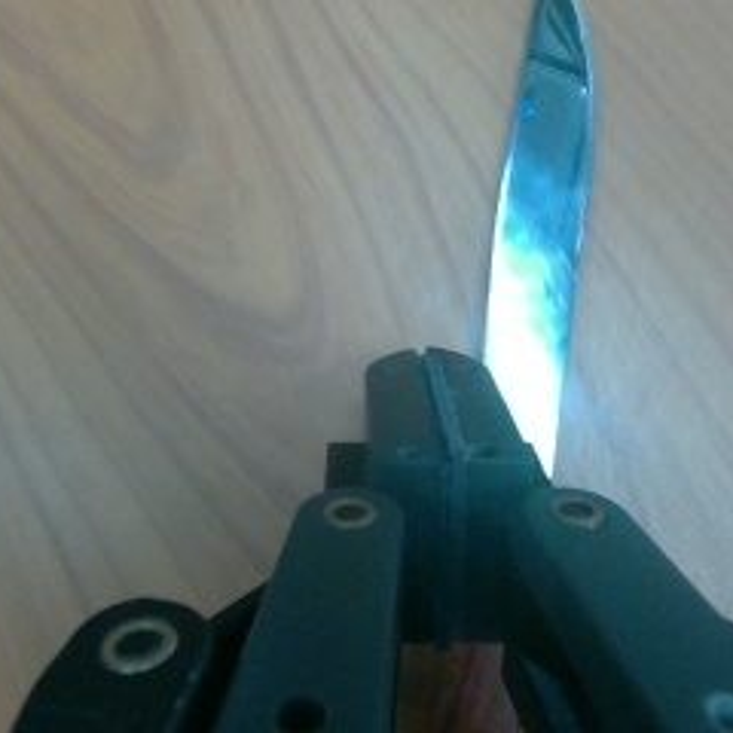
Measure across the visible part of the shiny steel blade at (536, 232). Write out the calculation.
Real size ≈ 1.5 cm
Edges: (497, 227), (581, 239)
Size in the image = √((581 - 497)² + (239 - 227)²) = 85 px
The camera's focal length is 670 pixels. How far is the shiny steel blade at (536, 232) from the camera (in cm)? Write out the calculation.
Depth = focal length × real size / size in the image = 670 × 1.5 / 85 = 11.8 cm
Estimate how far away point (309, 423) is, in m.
0.12
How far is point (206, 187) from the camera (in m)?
0.13
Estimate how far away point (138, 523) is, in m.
0.12
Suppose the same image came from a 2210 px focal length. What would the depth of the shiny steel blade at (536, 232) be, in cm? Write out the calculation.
Depth = focal length × real size / size in the image = 2210 × 1.5 / 85 = 39.0 cm
